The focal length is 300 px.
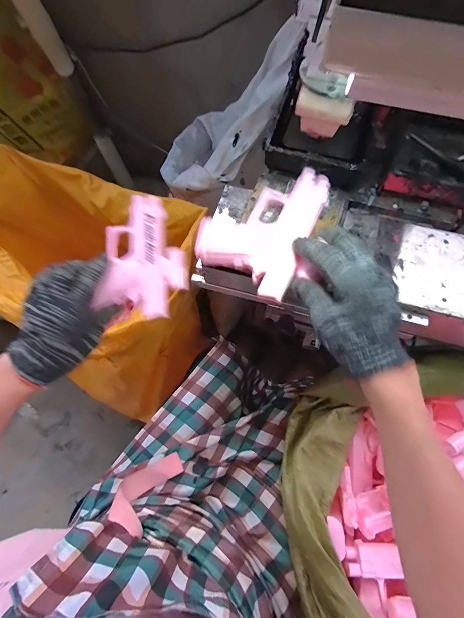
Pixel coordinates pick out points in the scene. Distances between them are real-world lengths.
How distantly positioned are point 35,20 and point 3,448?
1.286 meters

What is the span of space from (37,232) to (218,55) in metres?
0.832

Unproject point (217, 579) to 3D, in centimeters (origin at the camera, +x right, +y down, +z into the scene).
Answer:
(-1.7, 30.7, 33.6)

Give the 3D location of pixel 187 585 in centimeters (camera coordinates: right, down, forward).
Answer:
(-4.5, 28.0, 30.0)

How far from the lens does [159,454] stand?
472 mm

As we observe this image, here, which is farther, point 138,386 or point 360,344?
point 138,386

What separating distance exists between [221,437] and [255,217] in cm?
35.7

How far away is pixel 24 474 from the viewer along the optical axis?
1.025 m

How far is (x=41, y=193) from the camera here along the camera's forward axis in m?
0.659

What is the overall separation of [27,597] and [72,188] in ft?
2.332

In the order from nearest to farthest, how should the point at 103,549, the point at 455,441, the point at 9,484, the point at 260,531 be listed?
the point at 103,549 → the point at 455,441 → the point at 260,531 → the point at 9,484

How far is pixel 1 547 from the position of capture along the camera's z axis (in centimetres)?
26.3

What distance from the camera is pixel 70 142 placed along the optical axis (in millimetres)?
1032

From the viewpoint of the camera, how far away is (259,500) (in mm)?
455

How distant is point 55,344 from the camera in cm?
31.4

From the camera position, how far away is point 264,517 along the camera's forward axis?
43.8 centimetres

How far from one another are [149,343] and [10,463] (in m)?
0.910

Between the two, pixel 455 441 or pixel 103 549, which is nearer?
pixel 103 549

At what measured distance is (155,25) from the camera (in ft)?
2.853

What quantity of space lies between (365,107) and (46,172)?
2.095 ft

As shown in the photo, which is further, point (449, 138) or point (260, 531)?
point (260, 531)

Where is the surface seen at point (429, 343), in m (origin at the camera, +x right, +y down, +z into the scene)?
(0.287, 0.050, 0.431)

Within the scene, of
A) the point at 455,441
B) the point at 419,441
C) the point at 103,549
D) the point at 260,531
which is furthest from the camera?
the point at 260,531
